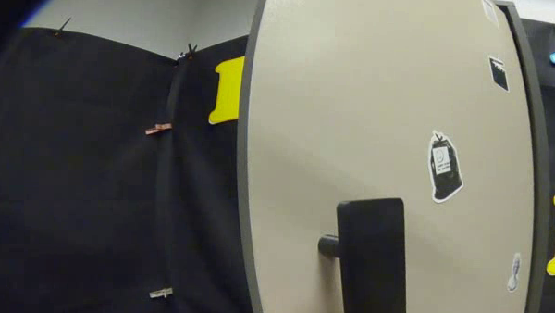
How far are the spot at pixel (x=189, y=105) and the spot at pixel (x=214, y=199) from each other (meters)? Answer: 0.449 meters
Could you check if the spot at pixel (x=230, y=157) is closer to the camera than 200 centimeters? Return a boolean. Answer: True
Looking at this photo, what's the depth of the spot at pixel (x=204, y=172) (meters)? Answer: 1.052 meters
